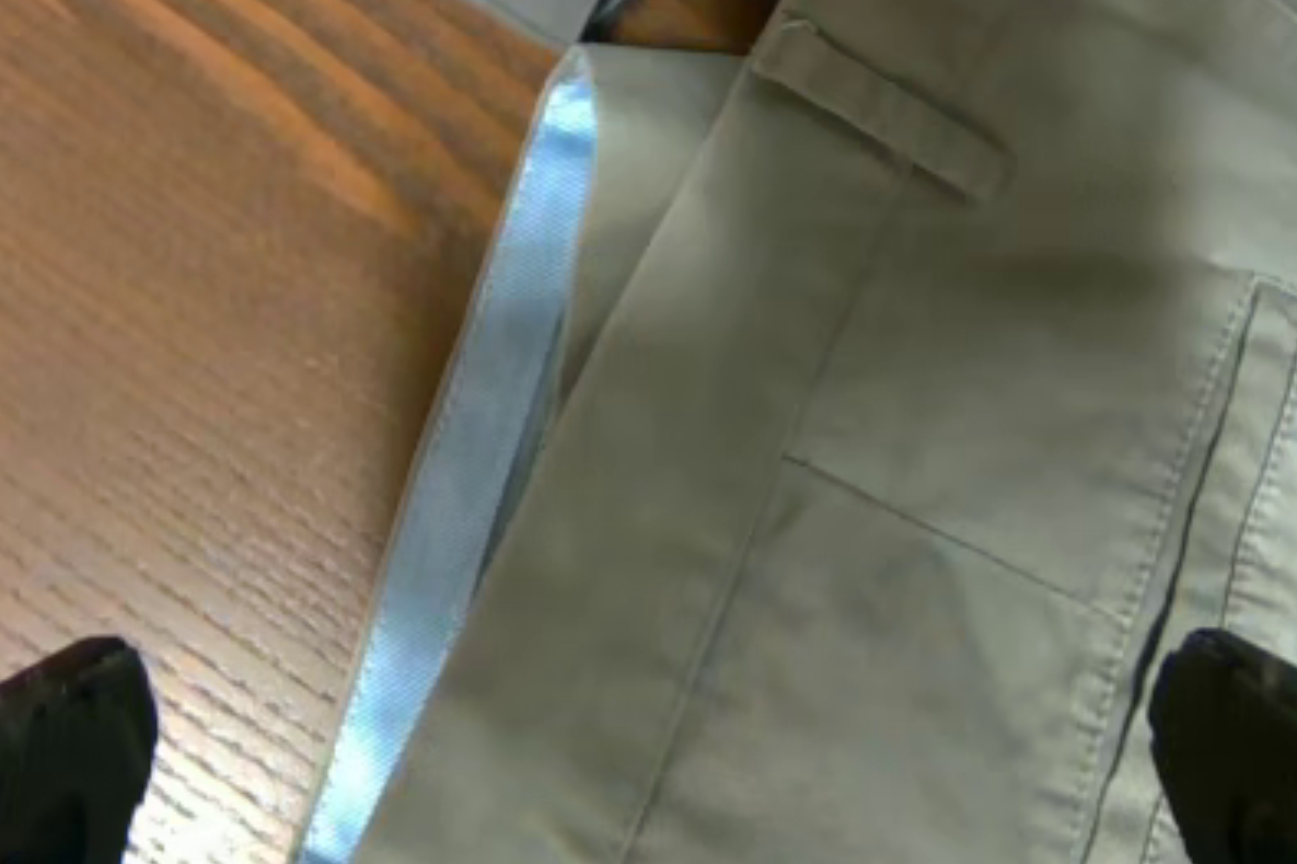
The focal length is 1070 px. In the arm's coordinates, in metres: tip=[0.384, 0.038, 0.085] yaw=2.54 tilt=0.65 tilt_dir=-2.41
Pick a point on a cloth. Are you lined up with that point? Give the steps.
Cloth: at (1157, 317)
Where the gripper would land if it went straight down: (563, 606)
Offset right in the image ~ 0.114 m
Offset up in the image ~ 0.053 m
Image right, in the arm's axes = (cos(yaw), sin(yaw)) = (cos(2.54), sin(2.54)) = (-0.824, 0.566)
Image up, in the arm's axes = (-sin(yaw), cos(yaw)) = (-0.566, -0.824)
Move = offset right * image right + offset up * image up = 0.114 * (-0.824, 0.566) + 0.053 * (-0.566, -0.824) = (-0.124, 0.021) m
New position = tip + move = (0.384, 0.038) + (-0.124, 0.021) = (0.260, 0.059) m
Distance to move = sqrt((-0.124)**2 + 0.021**2) = 0.126 m
Lined up (within 0.02 m)? 0.126 >= 0.02, so no
